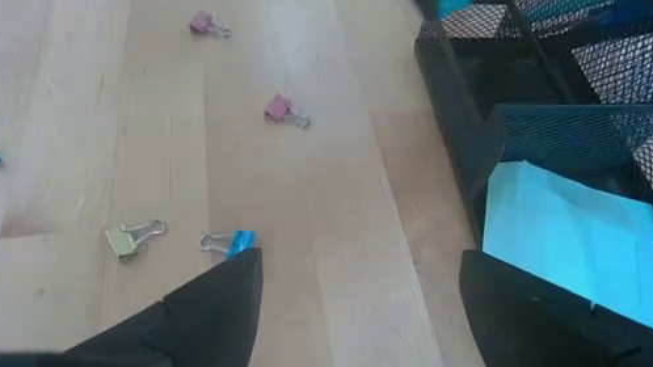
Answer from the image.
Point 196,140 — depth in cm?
around 23.2 cm
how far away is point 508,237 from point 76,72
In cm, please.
around 25.4 cm
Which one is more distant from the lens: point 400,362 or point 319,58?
point 319,58
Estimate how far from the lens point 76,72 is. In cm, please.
around 25.3 cm
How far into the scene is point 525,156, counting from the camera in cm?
around 21.7 cm
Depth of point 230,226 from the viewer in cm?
around 20.4 cm
